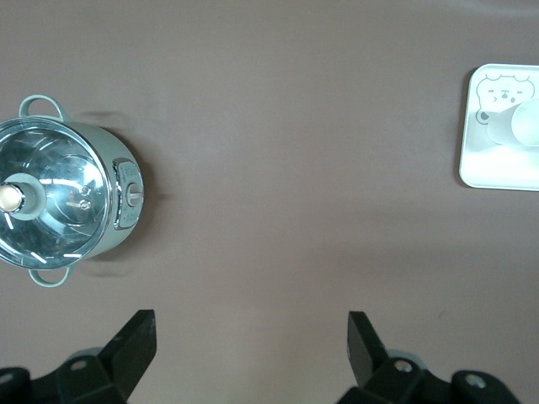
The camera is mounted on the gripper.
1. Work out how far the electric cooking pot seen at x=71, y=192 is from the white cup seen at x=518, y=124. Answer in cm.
Around 74.9 cm.
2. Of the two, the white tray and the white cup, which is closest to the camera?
The white cup is closest.
